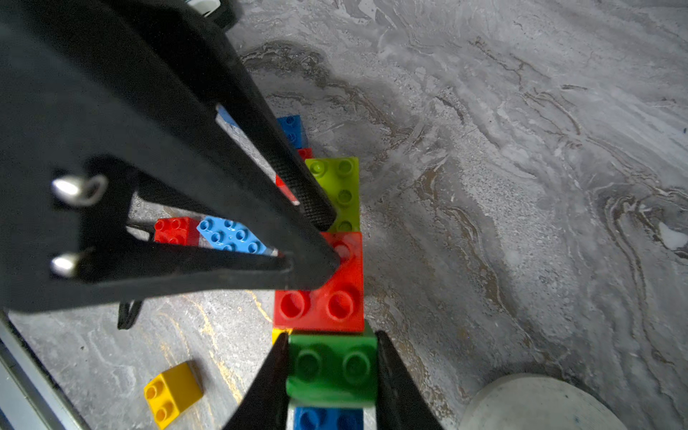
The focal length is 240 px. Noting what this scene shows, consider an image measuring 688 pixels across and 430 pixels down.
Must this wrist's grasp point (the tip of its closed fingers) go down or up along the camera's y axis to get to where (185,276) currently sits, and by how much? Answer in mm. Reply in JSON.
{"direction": "up", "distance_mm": 34}

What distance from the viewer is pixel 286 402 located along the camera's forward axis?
0.082 metres

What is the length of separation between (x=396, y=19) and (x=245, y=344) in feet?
1.180

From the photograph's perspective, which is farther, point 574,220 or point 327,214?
point 574,220

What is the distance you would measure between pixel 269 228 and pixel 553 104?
31.1 cm

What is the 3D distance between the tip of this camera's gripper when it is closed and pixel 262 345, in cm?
14.1

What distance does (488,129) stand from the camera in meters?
0.238

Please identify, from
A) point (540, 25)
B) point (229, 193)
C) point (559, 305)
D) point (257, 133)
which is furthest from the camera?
point (540, 25)

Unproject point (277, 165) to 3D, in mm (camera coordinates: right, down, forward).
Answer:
(-21, -16, 89)

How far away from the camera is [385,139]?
0.246m

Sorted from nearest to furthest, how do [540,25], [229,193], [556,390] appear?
[229,193] → [556,390] → [540,25]

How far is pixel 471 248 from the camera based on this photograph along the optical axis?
0.212 m

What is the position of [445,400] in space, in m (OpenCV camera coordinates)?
(0.087, 0.137, 0.186)

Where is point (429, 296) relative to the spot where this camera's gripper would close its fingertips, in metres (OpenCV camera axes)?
(0.081, 0.018, 0.110)

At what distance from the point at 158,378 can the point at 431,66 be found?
14.43 inches

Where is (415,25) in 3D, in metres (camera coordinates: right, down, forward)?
(0.095, -0.199, 0.279)

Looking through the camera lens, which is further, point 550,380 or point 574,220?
point 574,220

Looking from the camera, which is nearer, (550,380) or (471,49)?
(550,380)

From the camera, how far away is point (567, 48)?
252 mm

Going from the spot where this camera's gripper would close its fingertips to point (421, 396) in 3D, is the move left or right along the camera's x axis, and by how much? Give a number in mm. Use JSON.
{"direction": "right", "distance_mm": 23}

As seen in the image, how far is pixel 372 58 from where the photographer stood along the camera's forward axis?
0.896ft

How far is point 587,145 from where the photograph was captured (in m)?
0.225

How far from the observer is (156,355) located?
0.214 m

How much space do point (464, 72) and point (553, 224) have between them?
0.164 metres

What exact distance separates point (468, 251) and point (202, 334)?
0.246m

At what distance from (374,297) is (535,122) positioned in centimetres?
22.3

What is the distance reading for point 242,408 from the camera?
0.202 feet
